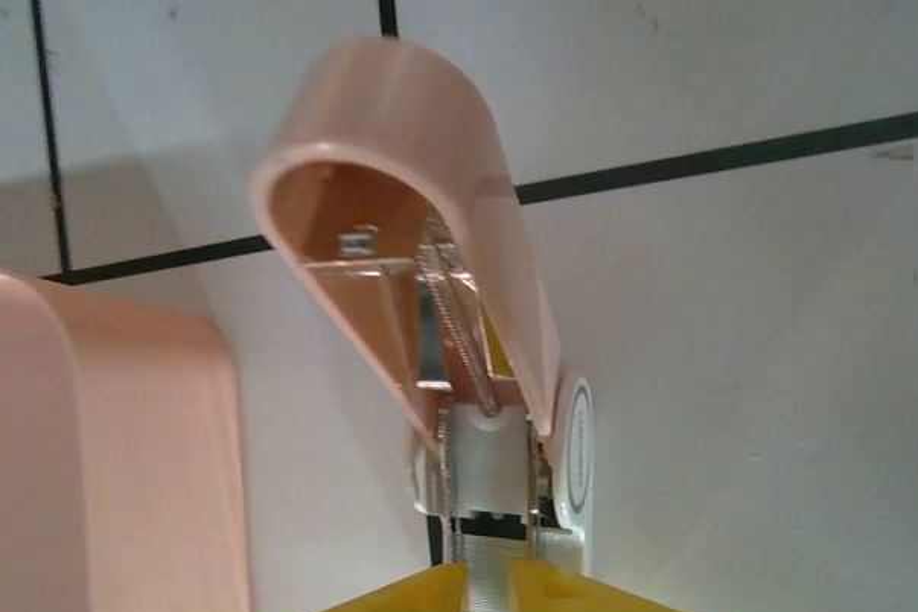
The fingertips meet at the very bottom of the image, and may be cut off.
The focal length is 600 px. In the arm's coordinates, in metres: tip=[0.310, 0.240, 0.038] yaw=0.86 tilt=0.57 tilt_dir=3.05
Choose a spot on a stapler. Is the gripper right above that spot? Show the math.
Stapler: pixel (490, 459)
Where the gripper would land: (504, 576)
Error right in the image ≈ -0.001 m
Error up in the image ≈ 0.021 m
Image right, in the arm's axes = (cos(yaw), sin(yaw)) = (cos(0.86), sin(0.86)) = (0.652, 0.758)
Image up, in the arm's axes = (-sin(yaw), cos(yaw)) = (-0.758, 0.652)
Move = error right · image right + error up · image up = -0.001 · (0.652, 0.758) + 0.021 · (-0.758, 0.652) = (-0.017, 0.013) m
New position = tip + move = (0.310, 0.240) + (-0.017, 0.013) = (0.293, 0.253) m
Distance to move = √((-0.017)² + 0.013²) = 0.021 m
Lined up (within 0.02 m)? 0.021 ≥ 0.02, so no
